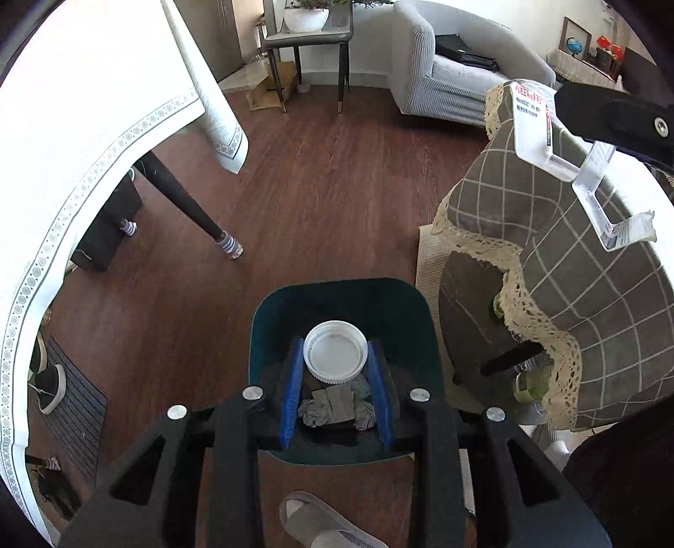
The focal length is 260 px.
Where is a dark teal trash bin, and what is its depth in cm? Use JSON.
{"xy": [270, 321], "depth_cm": 34.7}
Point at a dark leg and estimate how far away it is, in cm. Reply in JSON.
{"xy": [181, 202], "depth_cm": 46.5}
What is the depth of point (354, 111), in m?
1.110
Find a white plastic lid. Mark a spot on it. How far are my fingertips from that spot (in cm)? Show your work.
Where the fingertips would meet: pixel (334, 347), depth ≈ 13.1 cm
White plastic lid: pixel (335, 357), depth ≈ 11.7 cm
Forward = object depth − fingertip depth = 11.7 − 13.1 = -1.4 cm
Right of the fingertips ≈ 0.0 cm
Down from the fingertips ≈ 0.2 cm
Straight-line distance = √(forward² + right² + down²) = √((-1.4)² + 0.0² + 0.2²) = 1.4 cm
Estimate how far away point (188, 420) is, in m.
0.061
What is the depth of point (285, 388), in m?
0.083
